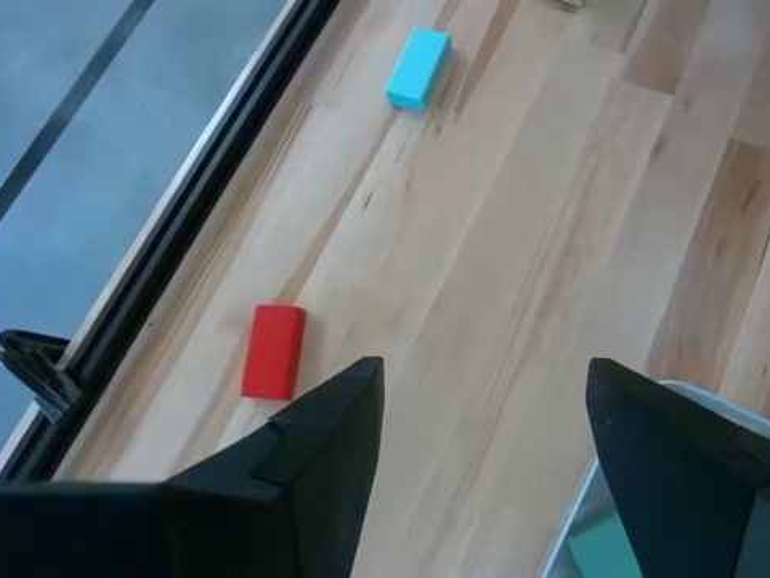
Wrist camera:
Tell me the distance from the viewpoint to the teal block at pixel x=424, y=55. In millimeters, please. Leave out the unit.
383

